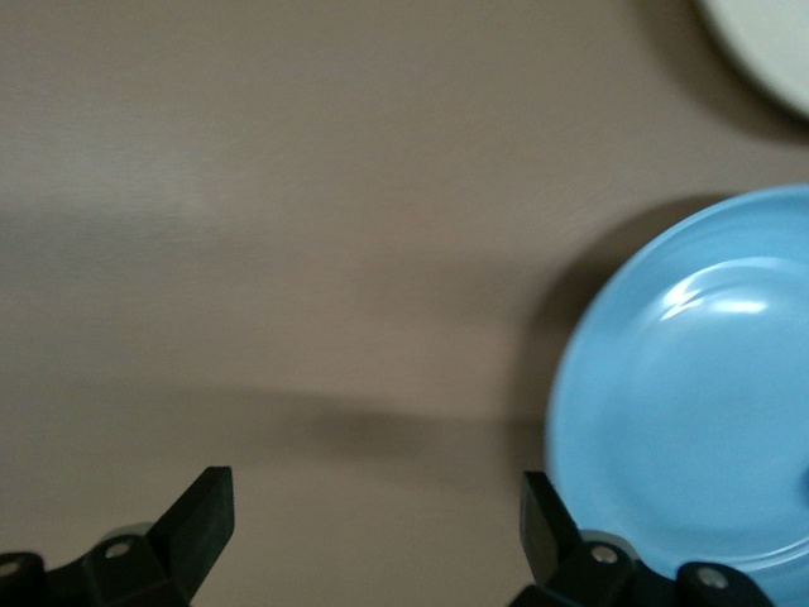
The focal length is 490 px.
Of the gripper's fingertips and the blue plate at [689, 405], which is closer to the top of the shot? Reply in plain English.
The blue plate at [689, 405] is closer to the top edge than the gripper's fingertips.
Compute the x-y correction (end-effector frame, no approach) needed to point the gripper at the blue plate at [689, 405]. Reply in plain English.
Move 14.1 cm right and 1.2 cm up.
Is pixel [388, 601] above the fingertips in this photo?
No.
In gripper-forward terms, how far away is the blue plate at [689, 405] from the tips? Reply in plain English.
About 6.4 cm.
